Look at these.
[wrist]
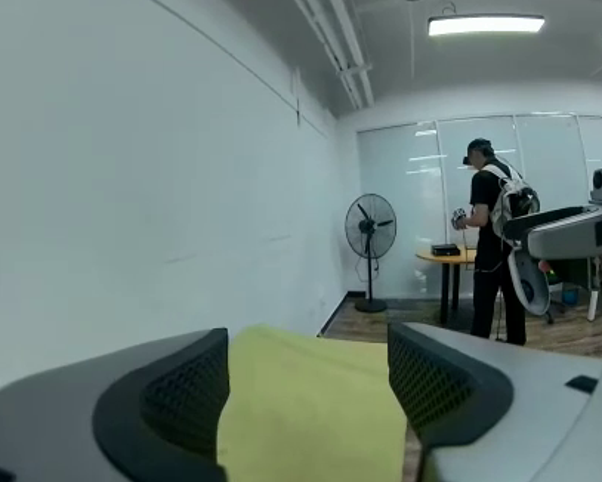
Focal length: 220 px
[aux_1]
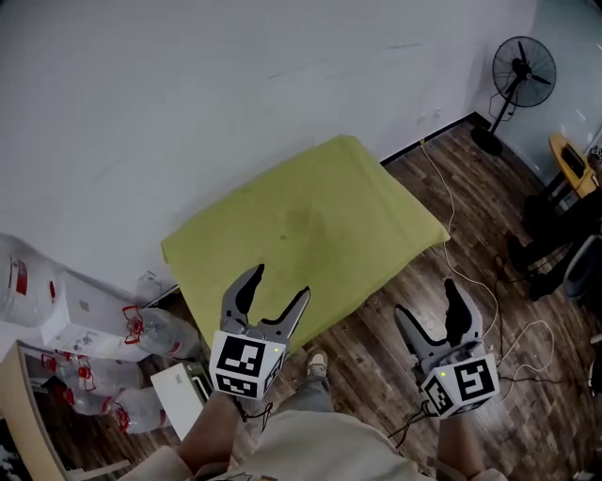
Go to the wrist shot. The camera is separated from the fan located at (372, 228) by 2436 mm.
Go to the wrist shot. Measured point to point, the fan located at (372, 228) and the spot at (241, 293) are 1785 mm apart.
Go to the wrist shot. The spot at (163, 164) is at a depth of 694 mm.
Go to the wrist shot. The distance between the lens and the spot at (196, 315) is 824 mm.
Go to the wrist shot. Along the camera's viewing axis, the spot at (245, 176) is 1116 mm out.
